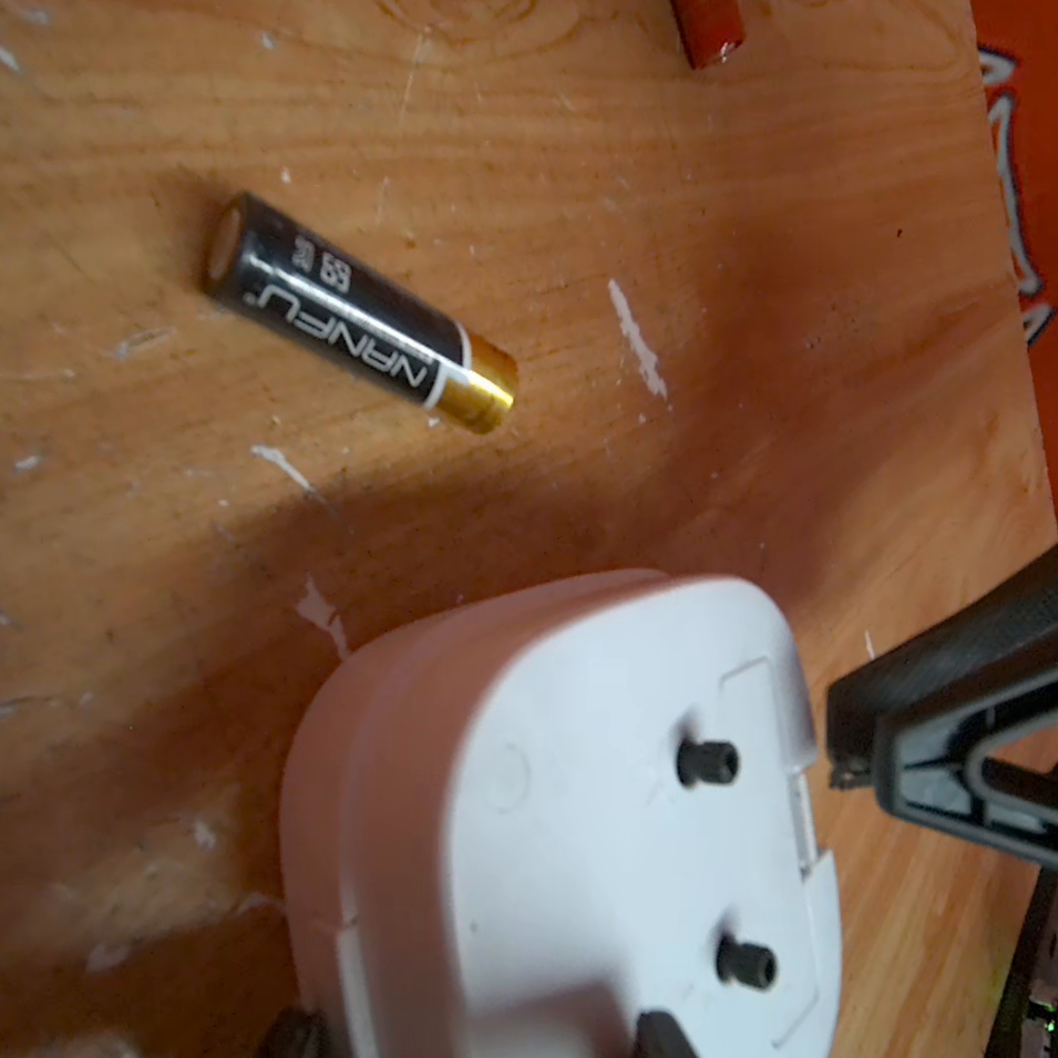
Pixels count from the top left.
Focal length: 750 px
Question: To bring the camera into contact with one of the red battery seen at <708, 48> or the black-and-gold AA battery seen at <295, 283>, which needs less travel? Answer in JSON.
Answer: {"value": "the black-and-gold AA battery"}

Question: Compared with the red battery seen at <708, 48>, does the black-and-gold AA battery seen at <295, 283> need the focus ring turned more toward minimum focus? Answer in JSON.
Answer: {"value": "yes"}

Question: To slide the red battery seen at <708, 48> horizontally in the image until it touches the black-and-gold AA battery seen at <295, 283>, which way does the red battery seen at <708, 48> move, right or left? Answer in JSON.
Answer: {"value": "left"}

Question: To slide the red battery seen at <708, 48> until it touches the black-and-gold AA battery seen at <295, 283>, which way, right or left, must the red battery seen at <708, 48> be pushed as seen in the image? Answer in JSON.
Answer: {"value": "left"}

